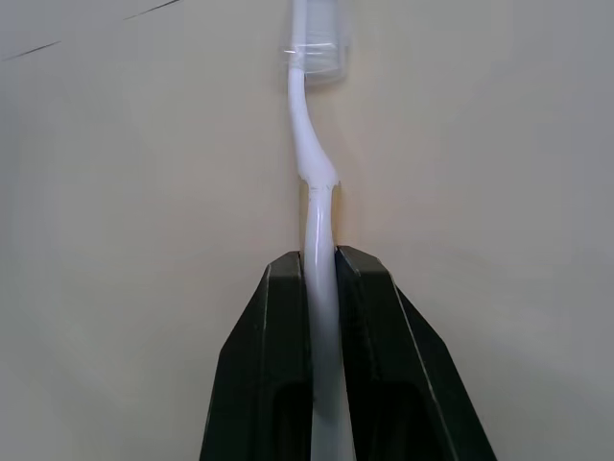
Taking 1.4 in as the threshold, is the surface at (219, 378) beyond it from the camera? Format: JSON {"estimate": true}
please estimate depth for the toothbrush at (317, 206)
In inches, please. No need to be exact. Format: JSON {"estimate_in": 4}
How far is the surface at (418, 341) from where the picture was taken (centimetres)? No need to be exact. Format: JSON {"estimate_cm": 6}
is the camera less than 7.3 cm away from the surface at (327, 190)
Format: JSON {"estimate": false}
